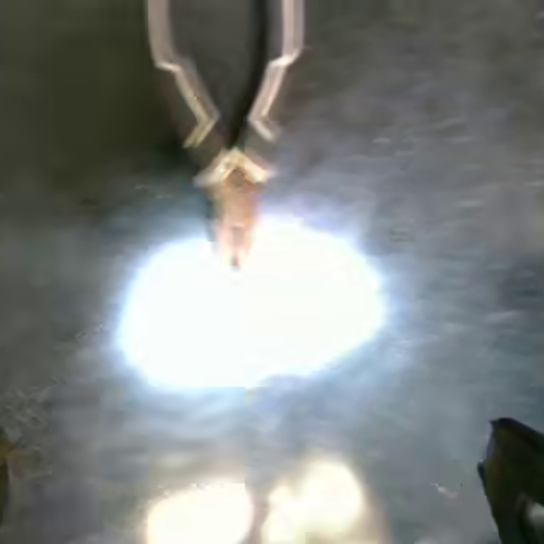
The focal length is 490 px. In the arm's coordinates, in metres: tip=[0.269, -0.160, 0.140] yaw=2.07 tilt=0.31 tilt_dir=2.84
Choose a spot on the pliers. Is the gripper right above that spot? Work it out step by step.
Pliers: pixel (233, 153)
Going straight down, the gripper lands at: (189, 280)
Error right in the image ≈ 0.019 m
Error up in the image ≈ 0.056 m
Image right, in the arm's axes = (cos(yaw), sin(yaw)) = (cos(2.07), sin(2.07)) = (-0.479, 0.878)
Image up, in the arm's axes = (-sin(yaw), cos(yaw)) = (-0.878, -0.479)
Move = error right × image right + error up × image up = 0.019 × (-0.479, 0.878) + 0.056 × (-0.878, -0.479) = (-0.058, -0.010) m
Target = tip + move = (0.269, -0.160) + (-0.058, -0.010) = (0.211, -0.170) m
Distance to move = √((-0.058)² + (-0.010)²) = 0.059 m
Lined up (within 0.02 m)? 0.059 ≥ 0.02, so no
